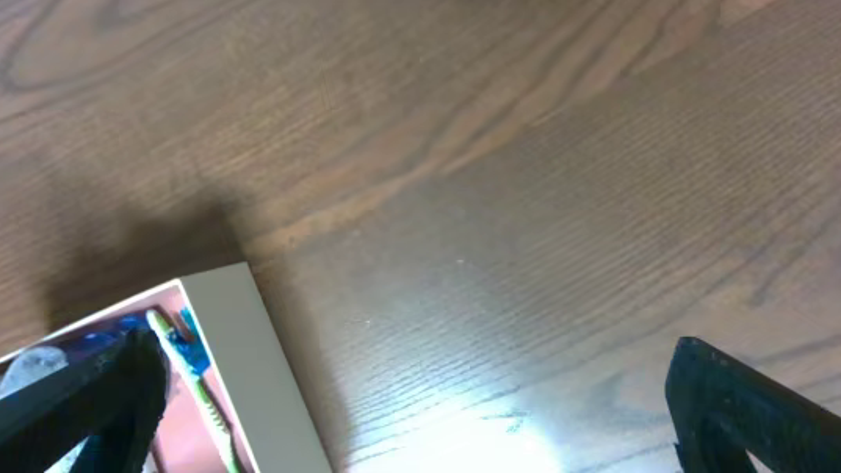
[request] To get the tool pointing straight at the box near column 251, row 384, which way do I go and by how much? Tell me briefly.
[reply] About 11 cm to the left and 18 cm down.
